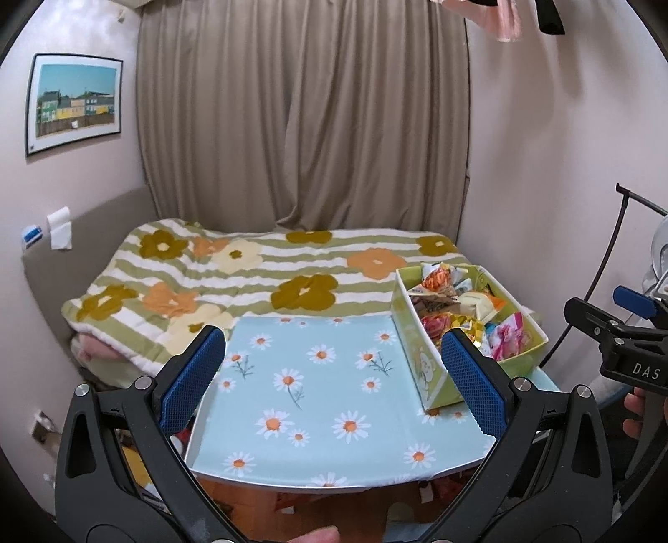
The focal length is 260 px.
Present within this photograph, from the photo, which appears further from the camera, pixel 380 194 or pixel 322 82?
pixel 380 194

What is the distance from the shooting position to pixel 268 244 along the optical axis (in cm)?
139.1

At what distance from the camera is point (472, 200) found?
4.730 feet

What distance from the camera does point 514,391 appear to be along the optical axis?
0.205 ft

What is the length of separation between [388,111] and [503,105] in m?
0.699

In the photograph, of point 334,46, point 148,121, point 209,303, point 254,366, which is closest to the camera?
point 254,366

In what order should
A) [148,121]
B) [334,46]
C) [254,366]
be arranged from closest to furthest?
[254,366] → [334,46] → [148,121]

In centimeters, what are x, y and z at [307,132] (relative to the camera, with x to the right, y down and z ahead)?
(-16.4, -72.5, 137.9)

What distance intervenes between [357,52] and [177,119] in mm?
1208

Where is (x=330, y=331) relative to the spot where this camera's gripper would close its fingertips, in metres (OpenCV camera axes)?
(-0.011, 0.144, 0.464)

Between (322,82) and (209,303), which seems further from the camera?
(322,82)

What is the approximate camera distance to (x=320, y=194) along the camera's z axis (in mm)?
1576

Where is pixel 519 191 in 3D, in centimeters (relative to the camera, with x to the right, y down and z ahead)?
(89.0, -31.1, 98.8)

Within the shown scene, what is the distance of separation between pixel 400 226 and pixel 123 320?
5.620ft

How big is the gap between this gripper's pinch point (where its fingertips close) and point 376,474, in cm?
34.2

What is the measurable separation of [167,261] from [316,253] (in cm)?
80.0

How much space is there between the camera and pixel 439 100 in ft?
4.313

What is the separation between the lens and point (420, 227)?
5.750 ft

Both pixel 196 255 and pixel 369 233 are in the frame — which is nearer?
pixel 196 255

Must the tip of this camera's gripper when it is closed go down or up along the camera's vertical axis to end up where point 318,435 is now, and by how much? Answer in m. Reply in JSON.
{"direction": "down", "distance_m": 0.265}

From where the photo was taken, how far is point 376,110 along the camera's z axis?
135.1cm

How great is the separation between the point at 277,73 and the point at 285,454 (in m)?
1.679

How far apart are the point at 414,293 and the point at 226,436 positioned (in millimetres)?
469

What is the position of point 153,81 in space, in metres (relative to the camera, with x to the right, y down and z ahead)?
(-1.233, -1.181, 1.095)

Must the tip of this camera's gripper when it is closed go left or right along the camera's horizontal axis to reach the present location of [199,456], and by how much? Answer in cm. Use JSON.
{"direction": "left", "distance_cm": 22.5}

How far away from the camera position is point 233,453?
0.304 meters

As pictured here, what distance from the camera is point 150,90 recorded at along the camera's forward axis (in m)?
1.114
